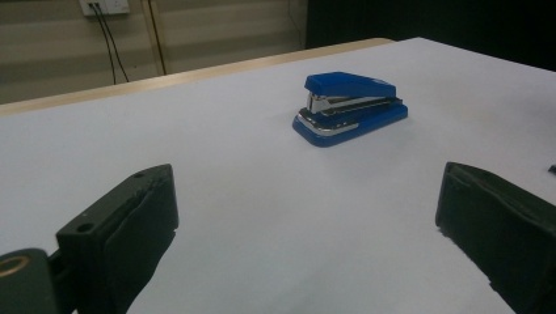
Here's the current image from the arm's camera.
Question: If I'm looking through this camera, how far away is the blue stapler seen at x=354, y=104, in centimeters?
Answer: 29.9 cm or so.

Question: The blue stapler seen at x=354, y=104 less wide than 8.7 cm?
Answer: yes

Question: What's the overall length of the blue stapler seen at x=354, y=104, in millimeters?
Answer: 113 mm, roughly.

